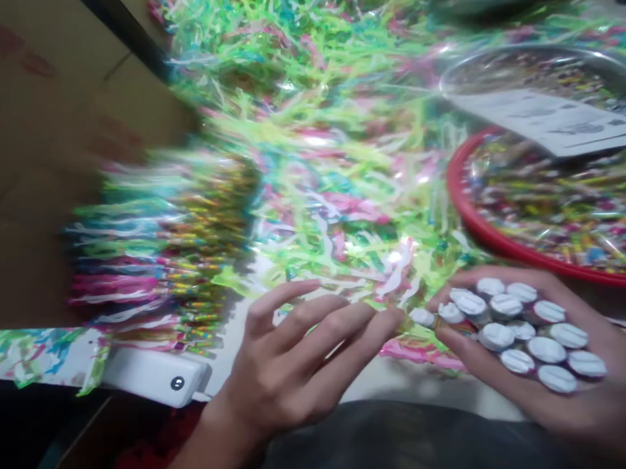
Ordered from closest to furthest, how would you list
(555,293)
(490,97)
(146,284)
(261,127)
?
(555,293)
(146,284)
(490,97)
(261,127)

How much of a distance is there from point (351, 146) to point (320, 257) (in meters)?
0.318

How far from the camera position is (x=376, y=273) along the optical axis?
0.397m

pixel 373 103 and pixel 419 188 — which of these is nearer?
pixel 419 188

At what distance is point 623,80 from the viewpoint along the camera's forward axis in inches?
16.76

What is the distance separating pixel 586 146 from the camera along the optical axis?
12.81 inches

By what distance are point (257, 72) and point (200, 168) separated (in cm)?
40.5

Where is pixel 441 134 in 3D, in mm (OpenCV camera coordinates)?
(244, -252, 470)

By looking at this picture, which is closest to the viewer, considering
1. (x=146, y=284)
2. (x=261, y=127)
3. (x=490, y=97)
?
(x=146, y=284)

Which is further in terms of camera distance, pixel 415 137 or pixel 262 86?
pixel 262 86

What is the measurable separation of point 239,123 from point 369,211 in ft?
1.516

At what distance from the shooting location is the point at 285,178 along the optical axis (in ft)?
1.700

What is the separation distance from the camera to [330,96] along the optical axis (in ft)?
1.860

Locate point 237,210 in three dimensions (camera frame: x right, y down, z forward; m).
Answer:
(-0.146, -0.063, 0.512)

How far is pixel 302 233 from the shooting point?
46.7cm

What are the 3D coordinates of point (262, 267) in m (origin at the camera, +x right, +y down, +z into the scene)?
(-0.091, 0.077, 0.489)

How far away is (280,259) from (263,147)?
1.169 feet

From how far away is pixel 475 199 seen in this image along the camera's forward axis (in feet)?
1.238

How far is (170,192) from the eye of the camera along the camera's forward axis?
1.433 feet

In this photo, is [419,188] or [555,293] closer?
[555,293]

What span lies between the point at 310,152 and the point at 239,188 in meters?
0.192

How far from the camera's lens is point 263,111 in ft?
2.147

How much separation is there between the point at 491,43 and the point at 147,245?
956mm
